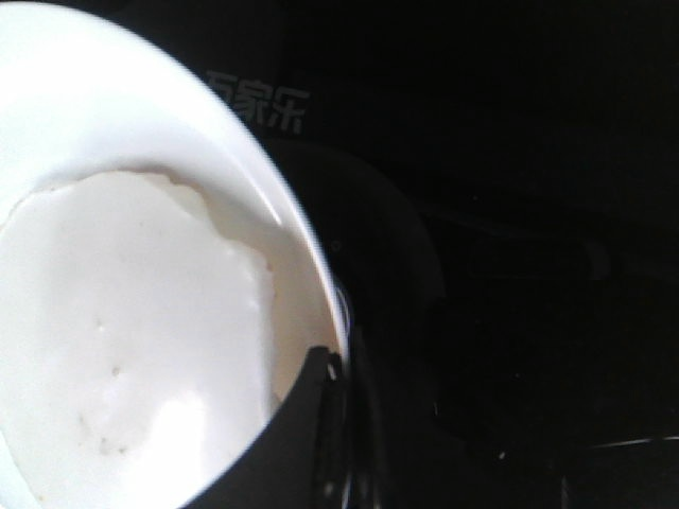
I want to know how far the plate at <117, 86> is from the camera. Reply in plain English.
Measured from the camera, the plate at <117, 86> is 12 centimeters away.
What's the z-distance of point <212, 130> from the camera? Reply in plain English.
The camera is separated from point <212, 130> by 12 centimeters.
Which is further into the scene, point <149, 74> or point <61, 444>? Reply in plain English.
Out of point <149, 74> and point <61, 444>, the one further from the camera is point <61, 444>.
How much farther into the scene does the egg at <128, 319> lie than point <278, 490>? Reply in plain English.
From the viewpoint, the egg at <128, 319> is farther than point <278, 490> by approximately 7 centimeters.
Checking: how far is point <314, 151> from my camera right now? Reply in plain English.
From where the picture was taken, point <314, 151> is about 18 centimeters away.
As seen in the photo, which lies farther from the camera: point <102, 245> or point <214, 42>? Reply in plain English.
Of the two, point <102, 245> and point <214, 42>, the farther is point <214, 42>.
